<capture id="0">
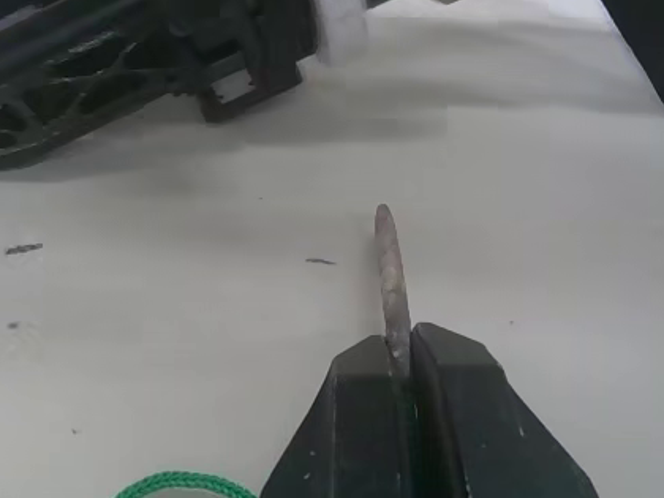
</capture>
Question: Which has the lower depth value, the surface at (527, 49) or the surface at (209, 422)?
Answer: Of the surface at (527, 49) and the surface at (209, 422), the camera is closer to the surface at (209, 422).

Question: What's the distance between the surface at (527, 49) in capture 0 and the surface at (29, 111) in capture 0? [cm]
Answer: The real-world distance between the surface at (527, 49) in capture 0 and the surface at (29, 111) in capture 0 is approximately 15.9 centimeters.

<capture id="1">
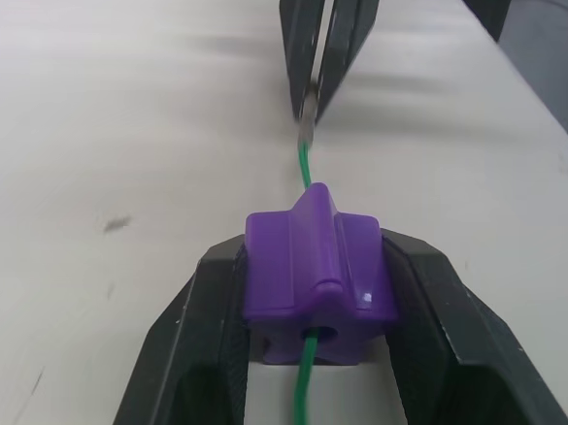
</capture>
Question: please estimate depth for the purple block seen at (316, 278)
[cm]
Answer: Seen from the camera, the purple block seen at (316, 278) lies at a depth of 7.1 centimeters.

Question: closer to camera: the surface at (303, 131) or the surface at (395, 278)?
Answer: The surface at (303, 131) and the surface at (395, 278) differ in depth, and the closer of them is the surface at (395, 278).

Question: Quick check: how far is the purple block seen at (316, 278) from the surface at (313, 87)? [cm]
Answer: The distance separating the purple block seen at (316, 278) and the surface at (313, 87) is roughly 8.3 centimeters.

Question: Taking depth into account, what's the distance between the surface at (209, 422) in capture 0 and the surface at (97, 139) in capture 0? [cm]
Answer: distance from the surface at (209, 422) in capture 0 to the surface at (97, 139) in capture 0 is roughly 9.2 centimeters

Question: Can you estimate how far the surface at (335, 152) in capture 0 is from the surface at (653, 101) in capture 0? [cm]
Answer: The distance from the surface at (653, 101) in capture 0 to the surface at (335, 152) in capture 0 is 11.0 centimeters.

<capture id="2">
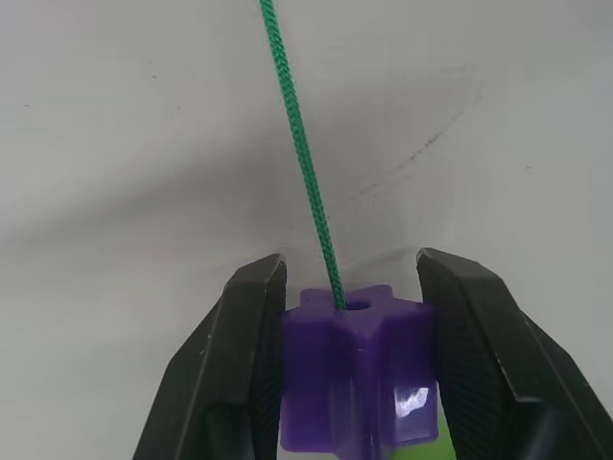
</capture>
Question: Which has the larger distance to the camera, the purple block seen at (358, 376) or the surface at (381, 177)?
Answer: Of the pair the purple block seen at (358, 376) and the surface at (381, 177), the one farther out is the surface at (381, 177).

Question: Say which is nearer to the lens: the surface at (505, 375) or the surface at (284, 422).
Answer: Between the surface at (505, 375) and the surface at (284, 422), the one more in the foreground is the surface at (505, 375).

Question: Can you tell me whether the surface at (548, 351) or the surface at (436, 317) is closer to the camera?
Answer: Of the surface at (436, 317) and the surface at (548, 351), the one nearer the lens is the surface at (548, 351).

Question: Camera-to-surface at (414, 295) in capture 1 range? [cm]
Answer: The photo places the surface at (414, 295) in capture 1 at a depth of 6.9 centimeters.

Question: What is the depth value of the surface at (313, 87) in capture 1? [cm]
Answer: The surface at (313, 87) in capture 1 lies at roughly 13.3 centimeters from the camera.

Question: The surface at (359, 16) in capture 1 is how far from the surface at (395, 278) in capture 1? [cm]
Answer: The distance of the surface at (395, 278) in capture 1 from the surface at (359, 16) in capture 1 is about 8.9 centimeters.

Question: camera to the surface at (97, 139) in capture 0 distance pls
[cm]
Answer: Judging by eye, the surface at (97, 139) in capture 0 is 16.1 centimeters from the camera.

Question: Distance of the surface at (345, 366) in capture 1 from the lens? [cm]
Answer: Seen from the camera, the surface at (345, 366) in capture 1 lies at a depth of 8.7 centimeters.

